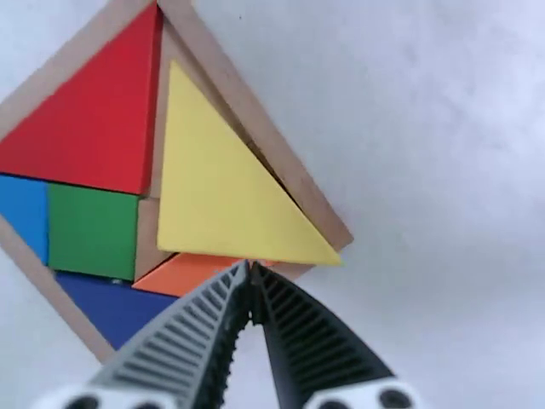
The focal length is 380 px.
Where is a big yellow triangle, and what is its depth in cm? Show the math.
Position in the image: (221, 187)
Edges: (157, 246), (258, 160)
Apparent size = √((258 - 157)² + (246 - 160)²) = 133 px
True size ≈ 5.2 cm
Distance = focal length · true size / apparent size = 380 · 5.2 / 133 = 14.9 cm
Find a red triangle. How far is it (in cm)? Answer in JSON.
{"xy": [94, 119], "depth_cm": 14.5}
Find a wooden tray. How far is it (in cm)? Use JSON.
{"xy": [255, 128], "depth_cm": 14.5}
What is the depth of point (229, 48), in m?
0.142
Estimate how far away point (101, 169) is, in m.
0.148
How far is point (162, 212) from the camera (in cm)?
15.0
